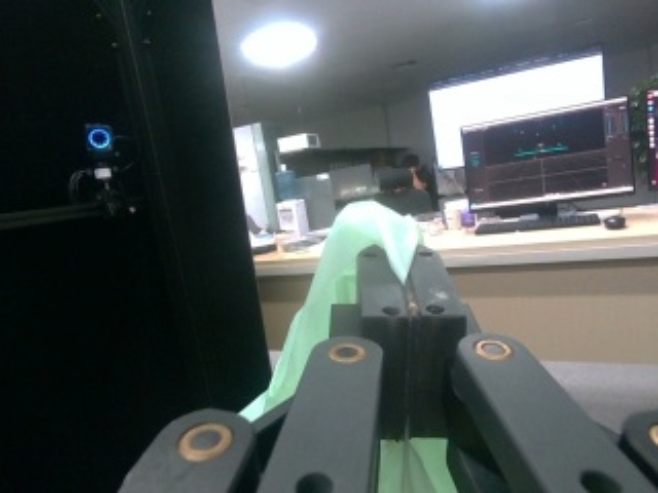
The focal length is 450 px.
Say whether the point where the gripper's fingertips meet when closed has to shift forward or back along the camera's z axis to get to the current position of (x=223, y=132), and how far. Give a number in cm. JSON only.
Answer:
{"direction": "forward", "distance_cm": 126.6}

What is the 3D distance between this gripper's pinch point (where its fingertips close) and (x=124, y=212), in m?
1.395

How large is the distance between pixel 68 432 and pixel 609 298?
163.3cm

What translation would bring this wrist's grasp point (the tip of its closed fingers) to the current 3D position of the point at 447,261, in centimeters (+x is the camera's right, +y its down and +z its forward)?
(39.2, 4.6, 140.5)

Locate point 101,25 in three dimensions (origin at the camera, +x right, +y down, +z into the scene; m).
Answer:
(-0.674, -0.658, 1.361)

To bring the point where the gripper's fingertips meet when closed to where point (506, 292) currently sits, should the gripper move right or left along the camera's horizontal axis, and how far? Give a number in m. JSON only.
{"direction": "right", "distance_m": 0.580}

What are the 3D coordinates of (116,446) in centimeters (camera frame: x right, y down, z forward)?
(-64.6, 61.1, 139.0)

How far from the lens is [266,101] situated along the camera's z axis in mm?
5221

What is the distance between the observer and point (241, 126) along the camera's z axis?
478.3 centimetres

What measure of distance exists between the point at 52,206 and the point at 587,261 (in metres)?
1.558

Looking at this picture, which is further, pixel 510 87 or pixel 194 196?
pixel 510 87

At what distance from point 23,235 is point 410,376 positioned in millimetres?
1383

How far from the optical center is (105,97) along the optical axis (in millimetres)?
1372

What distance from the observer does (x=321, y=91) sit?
528.5cm

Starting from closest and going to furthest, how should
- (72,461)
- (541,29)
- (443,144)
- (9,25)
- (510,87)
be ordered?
(9,25) < (72,461) < (510,87) < (443,144) < (541,29)

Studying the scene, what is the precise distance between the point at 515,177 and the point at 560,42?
386.5cm

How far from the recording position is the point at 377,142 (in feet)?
17.373

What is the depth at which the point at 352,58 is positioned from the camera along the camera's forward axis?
16.078 feet

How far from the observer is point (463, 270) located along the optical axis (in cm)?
150.9

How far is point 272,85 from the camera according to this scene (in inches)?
201.45

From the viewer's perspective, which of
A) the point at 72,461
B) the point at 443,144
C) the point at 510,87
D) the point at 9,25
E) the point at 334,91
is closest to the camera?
the point at 9,25

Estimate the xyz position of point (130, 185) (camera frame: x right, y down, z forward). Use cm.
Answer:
(-60.4, -18.6, 139.9)

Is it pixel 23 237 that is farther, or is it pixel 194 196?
pixel 194 196

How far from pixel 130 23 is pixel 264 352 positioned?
109.0 centimetres

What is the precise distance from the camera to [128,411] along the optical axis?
1422 mm

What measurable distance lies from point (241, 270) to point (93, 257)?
42.6 cm

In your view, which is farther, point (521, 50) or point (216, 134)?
point (521, 50)
